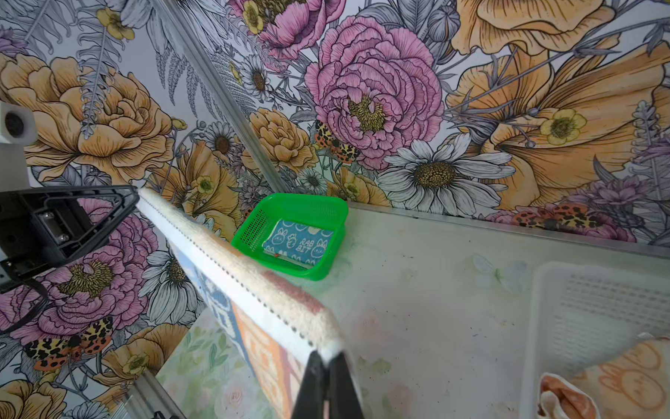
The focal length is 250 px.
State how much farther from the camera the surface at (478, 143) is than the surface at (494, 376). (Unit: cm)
9.5 cm
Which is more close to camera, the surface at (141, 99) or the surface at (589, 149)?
the surface at (589, 149)
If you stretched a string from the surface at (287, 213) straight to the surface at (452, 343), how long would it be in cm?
63.3 cm
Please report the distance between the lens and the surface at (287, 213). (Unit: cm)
92.2 cm
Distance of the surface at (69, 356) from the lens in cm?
59.1 cm
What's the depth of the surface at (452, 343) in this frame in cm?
51.4 cm
